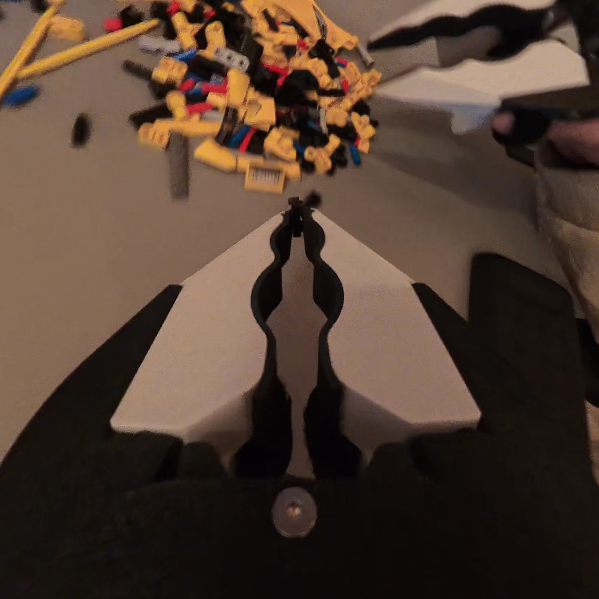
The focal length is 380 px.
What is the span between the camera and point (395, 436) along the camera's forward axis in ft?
0.224

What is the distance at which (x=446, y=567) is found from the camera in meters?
0.050

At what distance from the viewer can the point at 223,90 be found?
0.213 metres

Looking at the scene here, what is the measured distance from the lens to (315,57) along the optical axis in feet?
0.813

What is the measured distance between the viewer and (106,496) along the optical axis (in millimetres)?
60

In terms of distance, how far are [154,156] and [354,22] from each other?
8.85 inches

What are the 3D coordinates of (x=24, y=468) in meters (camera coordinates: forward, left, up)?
(0.063, 0.042, -0.025)

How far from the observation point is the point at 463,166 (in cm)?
31.1

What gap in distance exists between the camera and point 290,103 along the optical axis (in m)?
0.226

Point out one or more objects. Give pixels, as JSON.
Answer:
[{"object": "small black pin", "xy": [297, 204]}]

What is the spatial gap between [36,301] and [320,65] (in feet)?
0.733

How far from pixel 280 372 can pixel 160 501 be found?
0.156 m

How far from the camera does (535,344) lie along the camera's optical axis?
270 mm

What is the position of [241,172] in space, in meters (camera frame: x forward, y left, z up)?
(0.224, 0.035, 0.081)

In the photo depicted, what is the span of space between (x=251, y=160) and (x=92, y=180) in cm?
8.7
